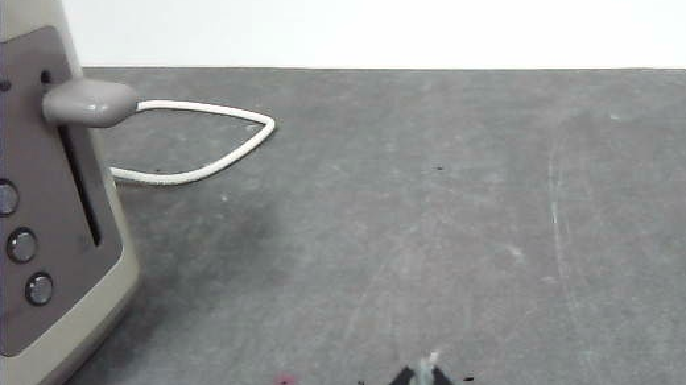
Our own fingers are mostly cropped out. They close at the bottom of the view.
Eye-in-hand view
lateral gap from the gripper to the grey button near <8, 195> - 15.5 cm to the left
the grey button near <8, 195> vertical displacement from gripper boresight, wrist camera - 1.7 cm up
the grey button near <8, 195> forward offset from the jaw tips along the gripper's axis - 9.8 cm
